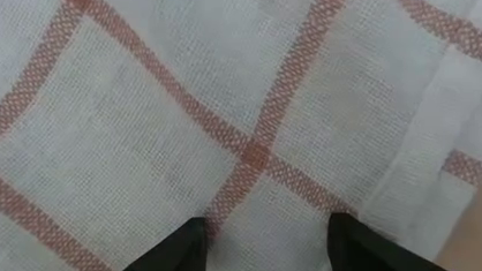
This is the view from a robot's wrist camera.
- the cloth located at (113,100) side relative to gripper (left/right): left
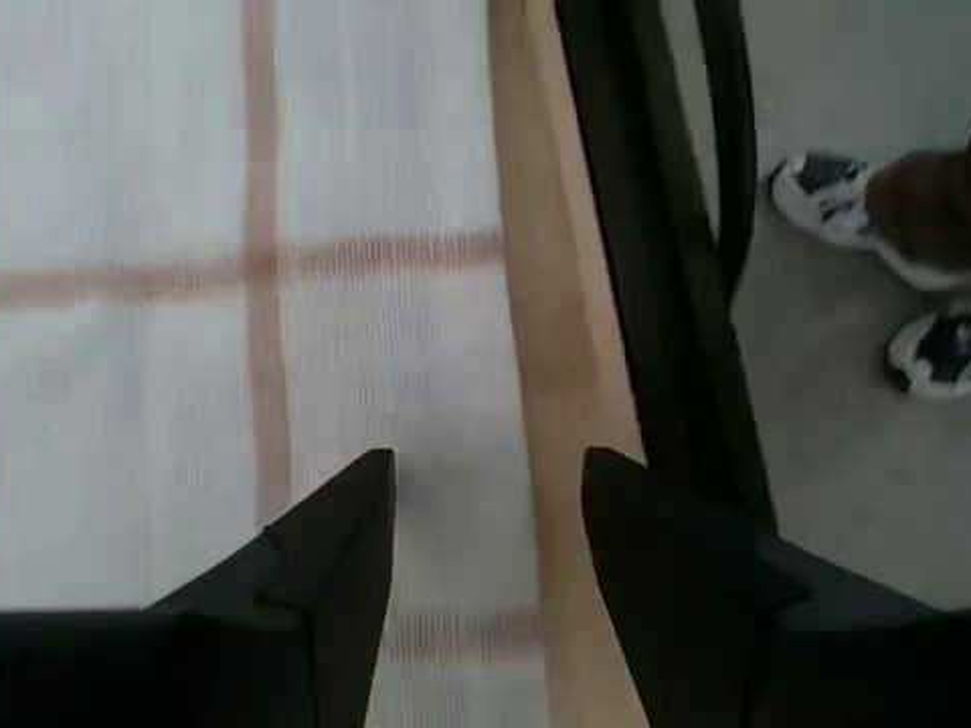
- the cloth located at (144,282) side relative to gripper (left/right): left
